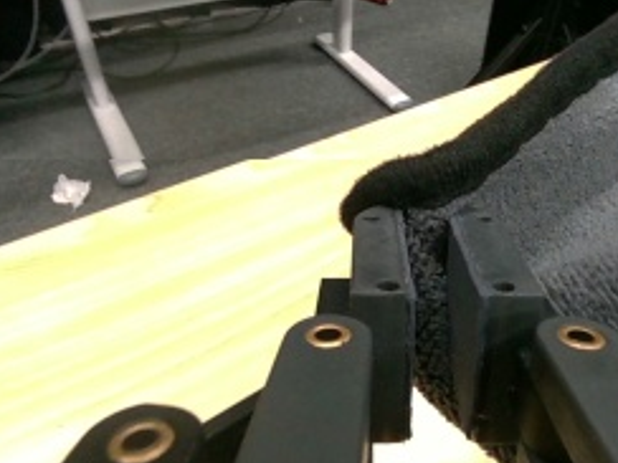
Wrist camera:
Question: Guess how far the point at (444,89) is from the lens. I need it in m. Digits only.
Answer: 1.676

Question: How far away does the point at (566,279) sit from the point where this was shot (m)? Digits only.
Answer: 0.105

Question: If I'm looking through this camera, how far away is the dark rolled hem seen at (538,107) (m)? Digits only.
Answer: 0.111

